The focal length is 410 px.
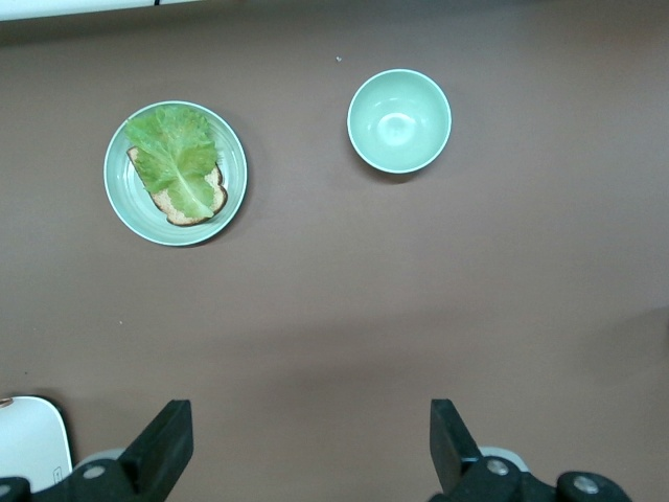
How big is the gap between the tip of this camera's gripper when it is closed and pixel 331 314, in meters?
0.426

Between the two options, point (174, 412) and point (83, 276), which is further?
point (83, 276)

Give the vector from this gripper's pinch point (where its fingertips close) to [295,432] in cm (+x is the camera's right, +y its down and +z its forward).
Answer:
(-5.3, 19.9, 43.3)

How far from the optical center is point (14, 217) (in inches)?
23.09

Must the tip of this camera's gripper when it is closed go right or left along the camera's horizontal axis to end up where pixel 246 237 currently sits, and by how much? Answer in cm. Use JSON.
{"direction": "left", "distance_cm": 12.2}

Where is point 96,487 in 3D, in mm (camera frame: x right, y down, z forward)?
(-58, 56, 97)

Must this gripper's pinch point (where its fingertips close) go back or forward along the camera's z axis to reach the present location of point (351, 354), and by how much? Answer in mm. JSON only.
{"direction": "forward", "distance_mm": 427}

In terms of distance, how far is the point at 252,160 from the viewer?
58.2 centimetres

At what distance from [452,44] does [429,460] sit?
605mm

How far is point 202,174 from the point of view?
1.840 ft

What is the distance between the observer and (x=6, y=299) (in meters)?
0.592

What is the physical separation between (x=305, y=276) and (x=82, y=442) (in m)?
0.419

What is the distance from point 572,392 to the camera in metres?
0.592

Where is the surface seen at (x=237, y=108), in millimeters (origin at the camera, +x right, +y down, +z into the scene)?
(-143, -211, 578)

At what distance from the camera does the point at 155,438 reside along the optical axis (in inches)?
4.79

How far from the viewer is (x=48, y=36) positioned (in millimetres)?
575

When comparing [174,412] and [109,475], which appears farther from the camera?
[174,412]

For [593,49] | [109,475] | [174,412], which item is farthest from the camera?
[593,49]

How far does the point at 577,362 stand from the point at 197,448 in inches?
22.69

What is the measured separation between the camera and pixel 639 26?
0.568 meters

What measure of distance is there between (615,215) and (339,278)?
409mm

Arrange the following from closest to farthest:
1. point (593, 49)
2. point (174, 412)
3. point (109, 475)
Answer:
point (109, 475)
point (174, 412)
point (593, 49)

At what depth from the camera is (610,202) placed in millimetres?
580

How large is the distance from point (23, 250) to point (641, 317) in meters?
0.910

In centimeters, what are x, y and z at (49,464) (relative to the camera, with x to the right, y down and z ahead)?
(-39.6, 28.8, 55.3)

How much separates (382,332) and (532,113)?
1.249ft

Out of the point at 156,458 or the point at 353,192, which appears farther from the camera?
the point at 353,192
